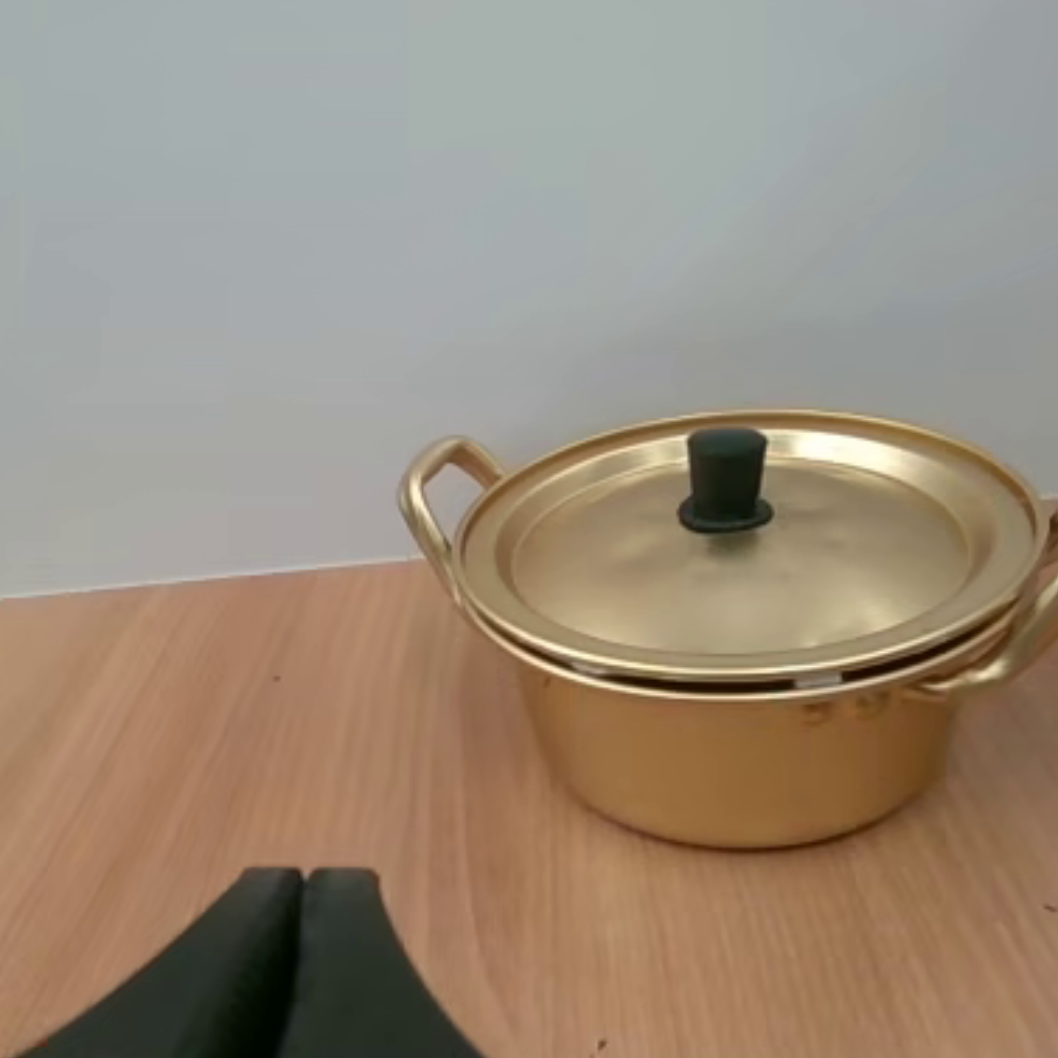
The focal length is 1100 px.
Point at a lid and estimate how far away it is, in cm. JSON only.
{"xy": [708, 545], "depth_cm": 31.2}
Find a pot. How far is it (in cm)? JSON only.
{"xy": [753, 613], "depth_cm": 28.4}
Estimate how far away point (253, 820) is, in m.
0.362
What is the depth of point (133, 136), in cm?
42.1
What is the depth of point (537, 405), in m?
0.467
